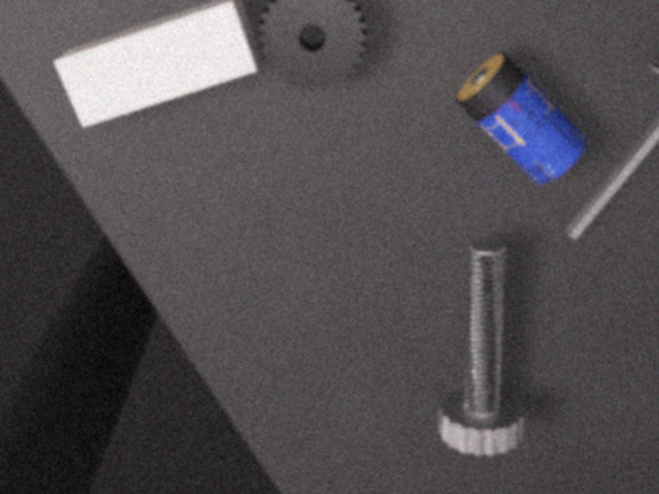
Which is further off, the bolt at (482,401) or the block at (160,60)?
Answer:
bolt
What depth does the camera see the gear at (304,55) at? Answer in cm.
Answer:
46.1
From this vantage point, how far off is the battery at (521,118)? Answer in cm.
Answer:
45.9
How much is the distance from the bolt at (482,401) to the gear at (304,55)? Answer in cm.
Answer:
21.1
